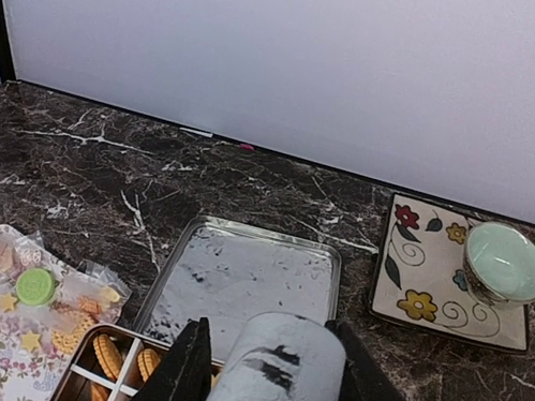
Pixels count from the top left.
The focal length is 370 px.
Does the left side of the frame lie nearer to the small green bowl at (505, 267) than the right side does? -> no
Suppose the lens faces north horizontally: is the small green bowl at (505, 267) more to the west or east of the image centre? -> east
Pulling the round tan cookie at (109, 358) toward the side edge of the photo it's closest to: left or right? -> left
